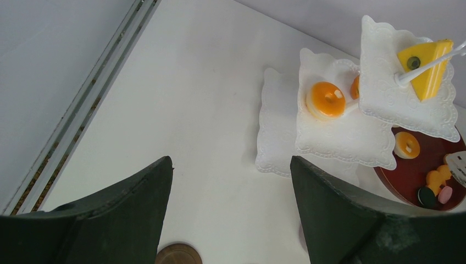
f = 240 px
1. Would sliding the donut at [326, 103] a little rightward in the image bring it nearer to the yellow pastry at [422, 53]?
yes
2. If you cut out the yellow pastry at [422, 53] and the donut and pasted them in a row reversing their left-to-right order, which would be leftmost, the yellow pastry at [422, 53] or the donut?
the yellow pastry
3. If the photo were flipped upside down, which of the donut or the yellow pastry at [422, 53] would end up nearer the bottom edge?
the yellow pastry
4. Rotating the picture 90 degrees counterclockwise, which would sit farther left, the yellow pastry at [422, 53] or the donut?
the yellow pastry
